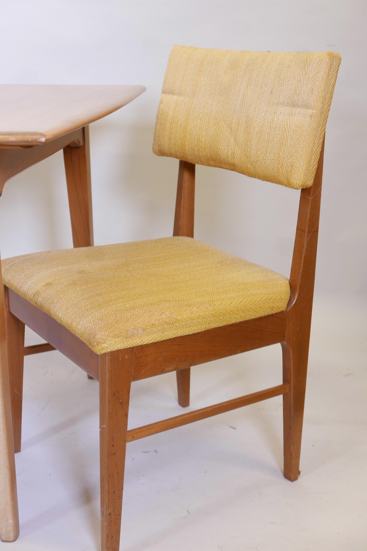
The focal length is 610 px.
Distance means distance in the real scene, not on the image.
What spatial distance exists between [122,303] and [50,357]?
94 cm

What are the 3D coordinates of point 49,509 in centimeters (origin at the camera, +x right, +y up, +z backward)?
(-26, -45, -118)

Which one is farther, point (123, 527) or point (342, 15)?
point (342, 15)

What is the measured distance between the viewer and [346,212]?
218 centimetres

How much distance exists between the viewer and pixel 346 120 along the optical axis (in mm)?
2080

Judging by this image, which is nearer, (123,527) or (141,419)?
(123,527)

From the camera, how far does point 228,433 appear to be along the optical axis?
146 centimetres

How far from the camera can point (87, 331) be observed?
0.91 m

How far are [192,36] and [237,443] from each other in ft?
4.19

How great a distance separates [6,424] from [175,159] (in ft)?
4.12

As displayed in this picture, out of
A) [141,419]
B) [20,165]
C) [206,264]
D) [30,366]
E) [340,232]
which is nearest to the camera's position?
[20,165]

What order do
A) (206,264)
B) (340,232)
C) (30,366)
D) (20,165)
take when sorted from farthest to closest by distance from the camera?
1. (340,232)
2. (30,366)
3. (206,264)
4. (20,165)

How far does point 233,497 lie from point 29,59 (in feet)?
4.77

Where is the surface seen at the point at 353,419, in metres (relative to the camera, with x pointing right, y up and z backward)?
(0.42, -0.36, -1.53)

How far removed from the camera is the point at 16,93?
1.26 m

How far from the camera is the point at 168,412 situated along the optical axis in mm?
1535

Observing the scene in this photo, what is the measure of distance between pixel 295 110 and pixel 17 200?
1276 millimetres

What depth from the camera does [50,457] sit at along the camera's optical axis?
4.41 feet

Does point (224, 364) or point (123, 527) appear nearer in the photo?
point (123, 527)

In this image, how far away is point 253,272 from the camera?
1.14m

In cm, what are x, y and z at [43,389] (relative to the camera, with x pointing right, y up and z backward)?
(-38, -30, -164)

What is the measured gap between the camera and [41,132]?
0.73 meters

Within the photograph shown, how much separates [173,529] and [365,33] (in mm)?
1659
